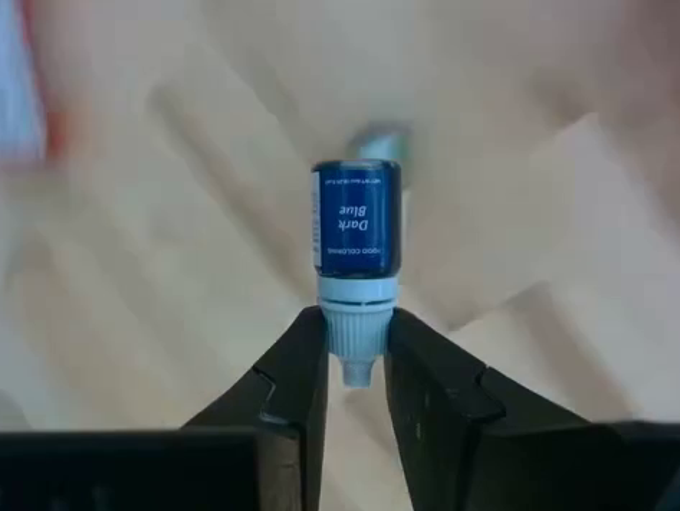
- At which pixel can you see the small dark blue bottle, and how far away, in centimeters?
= (357, 215), 9cm
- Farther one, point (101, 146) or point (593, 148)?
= point (101, 146)
